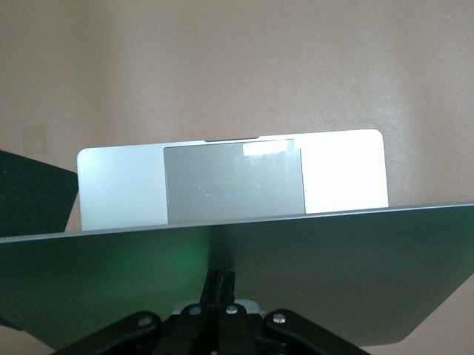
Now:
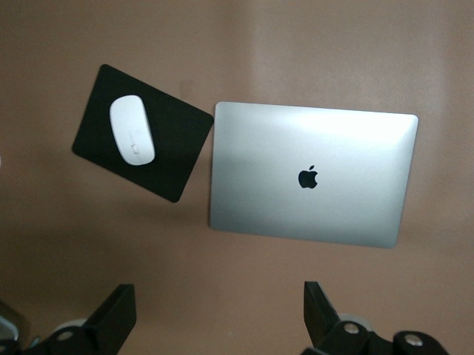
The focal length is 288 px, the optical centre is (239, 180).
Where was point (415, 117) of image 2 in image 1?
[378, 132]
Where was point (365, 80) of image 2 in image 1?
[296, 91]
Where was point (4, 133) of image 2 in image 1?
out of view
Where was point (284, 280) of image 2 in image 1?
out of view
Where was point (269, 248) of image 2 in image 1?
out of view
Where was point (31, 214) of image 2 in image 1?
out of view
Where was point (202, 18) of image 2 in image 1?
[47, 34]
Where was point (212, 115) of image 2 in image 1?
[75, 170]
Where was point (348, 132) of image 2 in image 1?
[288, 166]
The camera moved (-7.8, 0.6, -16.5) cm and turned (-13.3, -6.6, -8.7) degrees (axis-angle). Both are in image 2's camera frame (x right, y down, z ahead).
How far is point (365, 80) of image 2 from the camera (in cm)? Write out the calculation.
Match in image 1: (296, 91)
Lens distortion: small
With the camera's turn undone = (296, 91) rotated by (13.3, 6.6, 8.7) degrees = (360, 20)
Disparity in y = 20 − 80 = -60 px
Pixels from centre = 20 − 180 = -160 px
Depth = (focal length × move down − pixels from centre × move ahead) / disparity = (288 × 0.6 − (-160) × (-16.5)) / (-60) = (172.8 − 2640) / (-60) = -2467.2 / (-60) = 41.1 cm
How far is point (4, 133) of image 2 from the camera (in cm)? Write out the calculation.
Match in image 1: out of view, so can't triangulate
Depth ≈ 50.2 cm
